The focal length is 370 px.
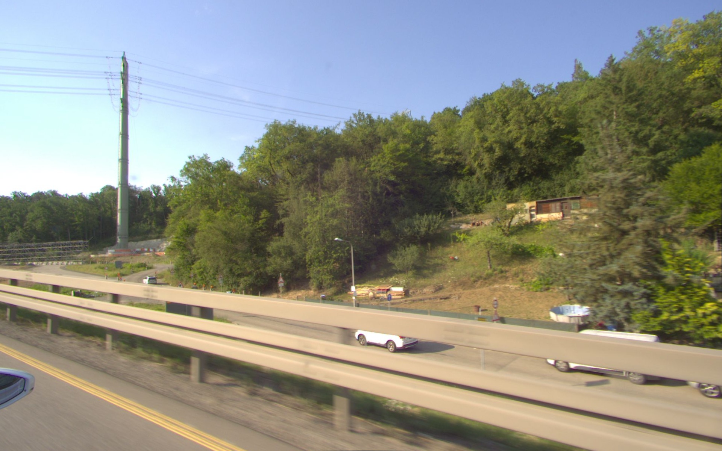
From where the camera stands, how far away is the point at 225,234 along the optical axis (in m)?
50.8

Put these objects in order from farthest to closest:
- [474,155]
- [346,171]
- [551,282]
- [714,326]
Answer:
[474,155] > [346,171] > [551,282] > [714,326]

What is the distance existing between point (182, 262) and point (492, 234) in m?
48.2

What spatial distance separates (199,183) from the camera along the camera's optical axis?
67399 mm

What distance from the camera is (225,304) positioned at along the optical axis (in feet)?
150

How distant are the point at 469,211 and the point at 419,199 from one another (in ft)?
27.8

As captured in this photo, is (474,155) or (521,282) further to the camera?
(474,155)

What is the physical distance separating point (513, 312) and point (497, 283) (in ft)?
21.4

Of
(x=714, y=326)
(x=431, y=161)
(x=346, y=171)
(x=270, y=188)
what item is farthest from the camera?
(x=270, y=188)

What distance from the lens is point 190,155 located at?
76282 millimetres

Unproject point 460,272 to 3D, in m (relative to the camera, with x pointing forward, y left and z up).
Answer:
(41.57, -11.09, -4.38)

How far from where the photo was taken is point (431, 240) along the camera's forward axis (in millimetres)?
52121

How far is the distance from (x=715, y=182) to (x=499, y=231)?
21538 mm

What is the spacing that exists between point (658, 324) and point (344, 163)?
3861 cm

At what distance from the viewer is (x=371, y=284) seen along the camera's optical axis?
144 ft

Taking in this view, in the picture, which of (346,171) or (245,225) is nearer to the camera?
(346,171)

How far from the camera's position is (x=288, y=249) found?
1872 inches

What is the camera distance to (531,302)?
33271 mm

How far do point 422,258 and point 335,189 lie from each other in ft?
52.8

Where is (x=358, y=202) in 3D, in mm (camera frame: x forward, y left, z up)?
(49555, 456, 3881)

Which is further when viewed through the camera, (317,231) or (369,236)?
(369,236)

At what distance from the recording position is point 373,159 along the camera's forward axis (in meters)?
60.8

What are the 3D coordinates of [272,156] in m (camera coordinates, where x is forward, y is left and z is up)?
(63.24, 15.23, 12.56)
